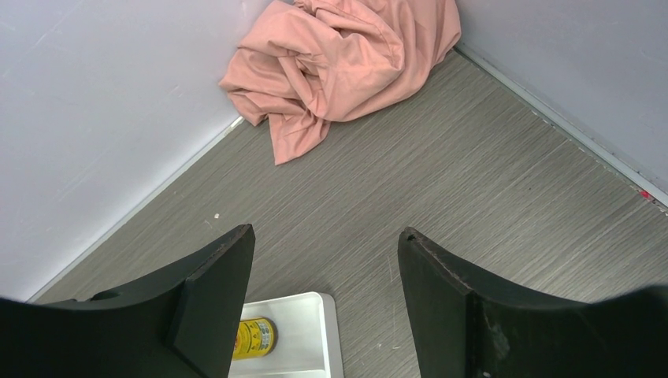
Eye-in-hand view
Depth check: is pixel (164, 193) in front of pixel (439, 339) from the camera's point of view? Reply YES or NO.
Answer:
NO
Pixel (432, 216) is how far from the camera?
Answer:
About 38.6 cm
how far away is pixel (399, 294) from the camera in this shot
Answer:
About 37.2 cm
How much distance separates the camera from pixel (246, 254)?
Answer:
About 13.9 cm
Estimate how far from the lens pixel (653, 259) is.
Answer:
About 30.5 cm
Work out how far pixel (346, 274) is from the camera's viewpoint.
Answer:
About 39.9 cm
